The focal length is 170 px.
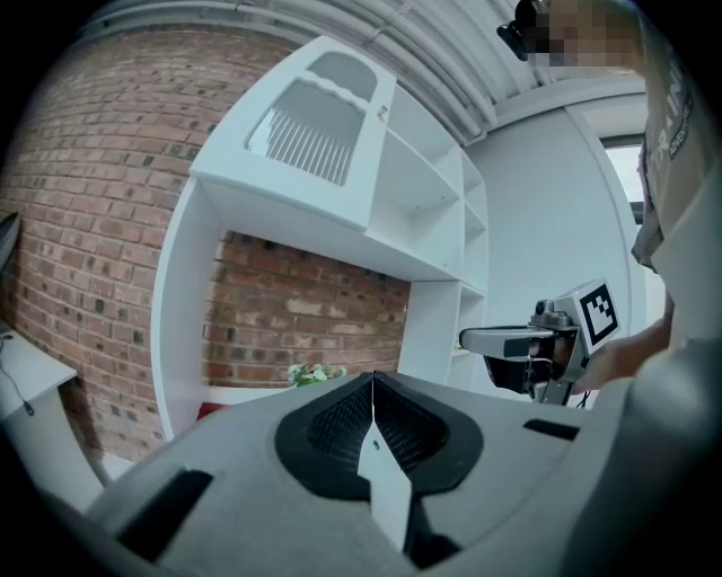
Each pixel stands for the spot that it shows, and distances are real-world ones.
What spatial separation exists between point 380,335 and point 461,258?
0.45 m

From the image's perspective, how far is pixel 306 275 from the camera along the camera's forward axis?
1.793ft

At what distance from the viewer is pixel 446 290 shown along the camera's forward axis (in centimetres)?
56.5

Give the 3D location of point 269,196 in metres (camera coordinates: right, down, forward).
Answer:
(-0.140, -0.135, 0.212)

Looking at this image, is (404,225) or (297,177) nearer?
(297,177)

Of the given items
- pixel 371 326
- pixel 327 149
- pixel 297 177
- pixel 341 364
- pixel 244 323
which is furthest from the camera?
pixel 371 326

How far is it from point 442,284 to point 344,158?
497mm

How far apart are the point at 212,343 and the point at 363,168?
59.9 centimetres

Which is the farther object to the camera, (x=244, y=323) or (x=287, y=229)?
(x=244, y=323)

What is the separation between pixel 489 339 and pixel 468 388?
70.4 cm

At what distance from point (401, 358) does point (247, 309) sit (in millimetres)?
597

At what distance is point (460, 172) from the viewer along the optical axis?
571mm

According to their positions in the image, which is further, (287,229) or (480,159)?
(480,159)

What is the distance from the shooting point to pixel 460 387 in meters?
0.67

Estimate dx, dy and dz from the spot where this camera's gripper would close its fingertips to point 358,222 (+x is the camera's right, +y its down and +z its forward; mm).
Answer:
(-19, -168, 172)

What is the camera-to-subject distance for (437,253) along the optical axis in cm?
60.9

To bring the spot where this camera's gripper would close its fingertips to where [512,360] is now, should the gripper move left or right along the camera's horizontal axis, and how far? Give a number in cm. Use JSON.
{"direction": "right", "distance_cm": 15.5}

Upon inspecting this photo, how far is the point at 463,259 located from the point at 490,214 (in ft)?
2.51

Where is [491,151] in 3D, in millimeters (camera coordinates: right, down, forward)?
(974, -1061, 915)

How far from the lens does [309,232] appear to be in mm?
343

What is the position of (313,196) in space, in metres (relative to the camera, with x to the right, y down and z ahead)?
(-0.080, -0.142, 0.238)

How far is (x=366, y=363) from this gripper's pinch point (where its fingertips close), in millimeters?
634

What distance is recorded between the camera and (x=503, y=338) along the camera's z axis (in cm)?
15.2

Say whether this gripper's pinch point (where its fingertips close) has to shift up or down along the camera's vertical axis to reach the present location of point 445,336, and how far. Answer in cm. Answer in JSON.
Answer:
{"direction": "down", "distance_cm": 10.9}

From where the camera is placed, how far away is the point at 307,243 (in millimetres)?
425

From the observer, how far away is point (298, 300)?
53.4 centimetres

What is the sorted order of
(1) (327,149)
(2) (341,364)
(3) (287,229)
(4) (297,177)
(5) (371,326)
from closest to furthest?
1. (4) (297,177)
2. (1) (327,149)
3. (3) (287,229)
4. (2) (341,364)
5. (5) (371,326)
